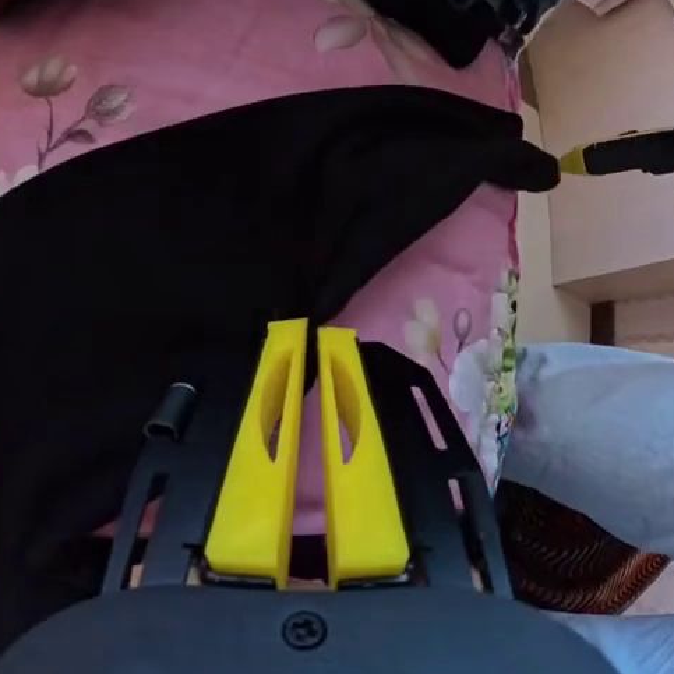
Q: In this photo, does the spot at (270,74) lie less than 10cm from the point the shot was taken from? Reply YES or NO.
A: NO
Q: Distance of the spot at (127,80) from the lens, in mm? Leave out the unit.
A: 196
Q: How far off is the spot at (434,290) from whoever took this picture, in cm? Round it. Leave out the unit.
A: 27
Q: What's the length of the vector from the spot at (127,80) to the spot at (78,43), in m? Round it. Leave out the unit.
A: 0.05
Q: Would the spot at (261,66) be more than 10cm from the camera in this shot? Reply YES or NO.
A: YES
